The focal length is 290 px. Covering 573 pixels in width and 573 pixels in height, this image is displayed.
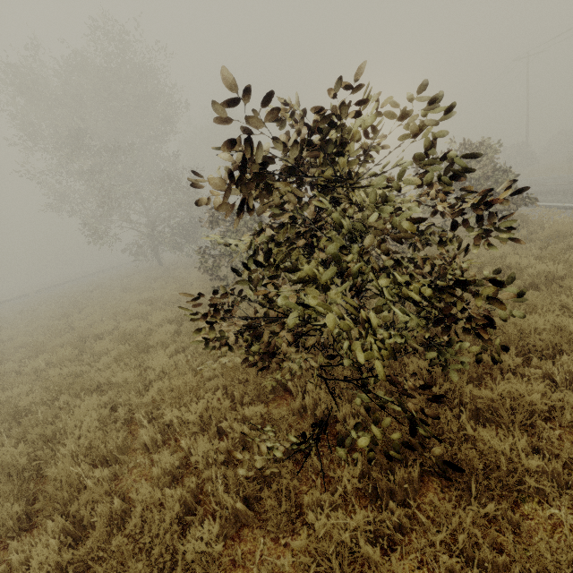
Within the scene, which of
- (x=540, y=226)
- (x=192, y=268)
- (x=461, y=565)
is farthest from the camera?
(x=192, y=268)

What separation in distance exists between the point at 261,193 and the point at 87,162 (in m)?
21.1

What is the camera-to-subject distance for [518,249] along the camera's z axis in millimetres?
7977

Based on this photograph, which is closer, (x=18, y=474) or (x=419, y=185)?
(x=419, y=185)

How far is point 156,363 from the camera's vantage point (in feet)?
19.7

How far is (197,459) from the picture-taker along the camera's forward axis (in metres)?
3.47

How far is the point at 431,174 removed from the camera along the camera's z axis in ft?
7.47

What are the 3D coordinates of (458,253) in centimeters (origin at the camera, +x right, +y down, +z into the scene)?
(201, -38, 334)

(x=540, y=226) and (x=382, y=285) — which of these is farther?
(x=540, y=226)

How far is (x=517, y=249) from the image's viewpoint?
7992 millimetres

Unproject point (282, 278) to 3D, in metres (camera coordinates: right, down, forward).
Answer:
(-0.06, -0.11, 4.23)

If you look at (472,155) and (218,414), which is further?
(218,414)

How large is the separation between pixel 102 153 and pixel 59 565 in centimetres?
2103

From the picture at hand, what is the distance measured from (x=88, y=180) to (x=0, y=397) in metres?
18.2

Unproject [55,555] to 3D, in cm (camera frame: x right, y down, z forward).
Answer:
(-222, 259, 276)

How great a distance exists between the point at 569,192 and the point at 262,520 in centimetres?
1827

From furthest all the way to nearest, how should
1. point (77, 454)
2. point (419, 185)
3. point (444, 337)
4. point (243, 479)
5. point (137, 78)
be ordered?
point (137, 78), point (77, 454), point (444, 337), point (243, 479), point (419, 185)

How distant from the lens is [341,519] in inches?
87.9

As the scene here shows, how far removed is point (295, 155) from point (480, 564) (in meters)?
3.44

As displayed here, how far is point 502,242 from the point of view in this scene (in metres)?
2.69

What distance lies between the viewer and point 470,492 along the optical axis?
2584mm

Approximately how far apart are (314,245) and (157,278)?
60.0ft
